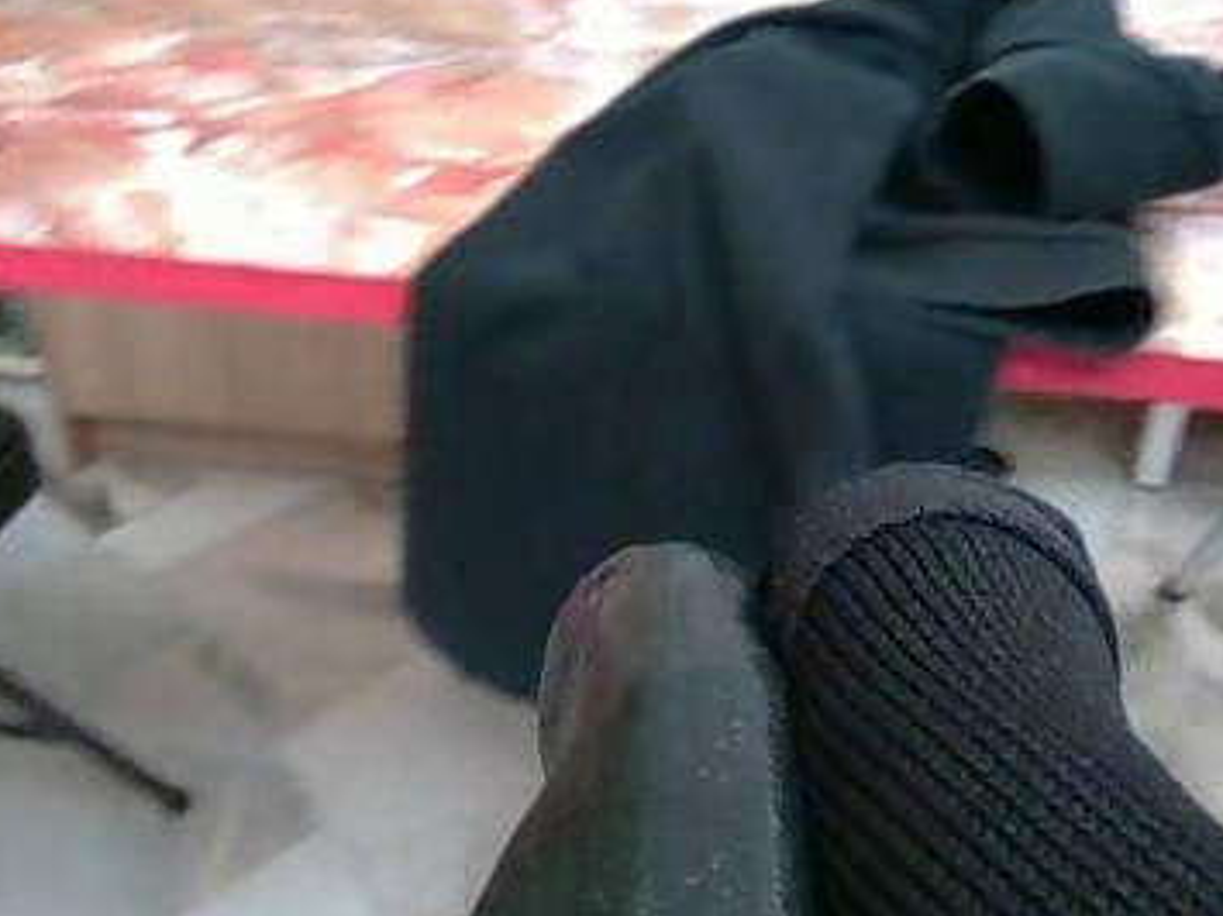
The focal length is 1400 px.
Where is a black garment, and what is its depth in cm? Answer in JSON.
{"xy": [749, 290], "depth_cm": 41.3}
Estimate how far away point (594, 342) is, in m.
0.426
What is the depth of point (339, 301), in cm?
43.9
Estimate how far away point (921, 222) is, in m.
0.442
